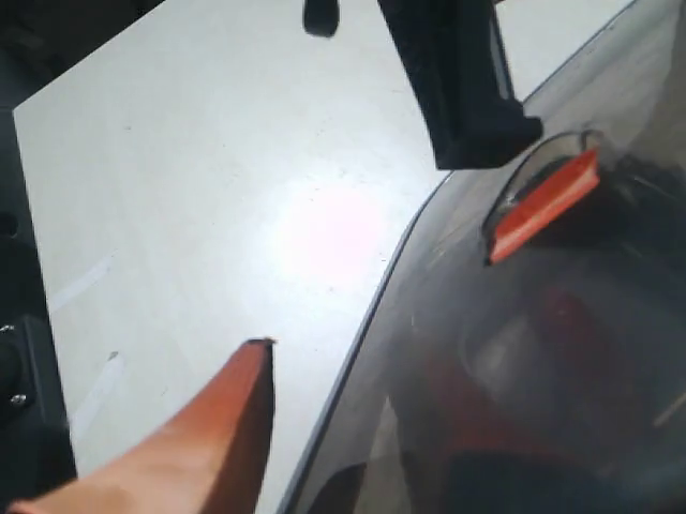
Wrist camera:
- How far away from the viewer does the spot at [137, 42] sit? Use inches. Just the number.
= 28.2
- what's the real distance the spot at [121, 300] to the spot at [55, 354]
Use inches. Just the number.
= 2.7
- Quick one: depth of the spot at [105, 241]? Use inches. Just the number.
= 20.2
- What's the z-distance of the spot at [23, 263] from the camera? Use inches. Just the number.
= 20.7
